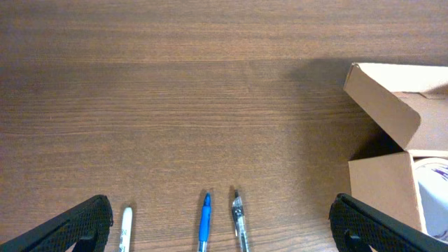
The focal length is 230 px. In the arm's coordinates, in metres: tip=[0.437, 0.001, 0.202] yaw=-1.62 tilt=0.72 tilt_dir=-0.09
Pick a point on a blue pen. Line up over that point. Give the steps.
Blue pen: pixel (204, 226)
Spot straight below the gripper: (218, 193)
Error right in the picture ≈ -0.016 m
Error up in the picture ≈ -0.039 m
Picture right, in the arm's axes = (cos(yaw), sin(yaw)) = (cos(-1.62), sin(-1.62)) = (-0.049, -0.999)
Picture up, in the arm's axes = (-sin(yaw), cos(yaw)) = (0.999, -0.049)
Move = error right × picture right + error up × picture up = -0.016 × (-0.049, -0.999) + (-0.039) × (0.999, -0.049) = (-0.038, 0.018) m
New position = tip + move = (0.437, 0.001) + (-0.038, 0.018) = (0.399, 0.019) m
Distance to move = √((-0.038)² + 0.018²) = 0.042 m
Lined up already (within 0.02 m)? 0.042 ≥ 0.02, so no
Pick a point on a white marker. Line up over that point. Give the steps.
White marker: pixel (127, 224)
Spot straight below the gripper: (218, 193)
Error right in the picture ≈ -0.111 m
Error up in the picture ≈ -0.037 m
Picture right, in the arm's axes = (cos(yaw), sin(yaw)) = (cos(-1.62), sin(-1.62)) = (-0.049, -0.999)
Picture up, in the arm's axes = (-sin(yaw), cos(yaw)) = (0.999, -0.049)
Move = error right × picture right + error up × picture up = -0.111 × (-0.049, -0.999) + (-0.037) × (0.999, -0.049) = (-0.032, 0.113) m
New position = tip + move = (0.437, 0.001) + (-0.032, 0.113) = (0.405, 0.114) m
Distance to move = √((-0.032)² + 0.113²) = 0.117 m
Lined up already (within 0.02 m)? 0.117 ≥ 0.02, so no
